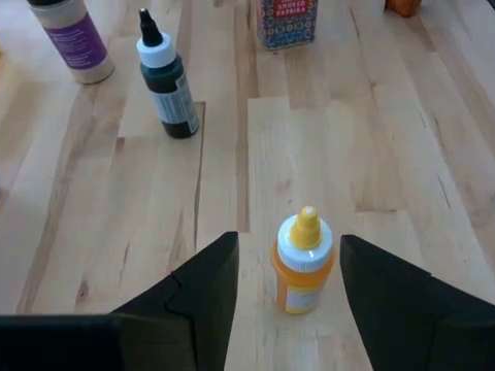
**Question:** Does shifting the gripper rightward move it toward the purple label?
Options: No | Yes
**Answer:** No

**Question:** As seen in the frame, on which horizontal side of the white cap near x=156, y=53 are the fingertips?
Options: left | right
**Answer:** right

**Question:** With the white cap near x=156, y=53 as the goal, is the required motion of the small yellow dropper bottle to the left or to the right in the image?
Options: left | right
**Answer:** left

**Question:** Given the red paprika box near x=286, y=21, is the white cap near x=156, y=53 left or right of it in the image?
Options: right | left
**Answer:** left

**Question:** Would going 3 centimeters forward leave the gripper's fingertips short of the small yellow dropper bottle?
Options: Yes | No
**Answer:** Yes

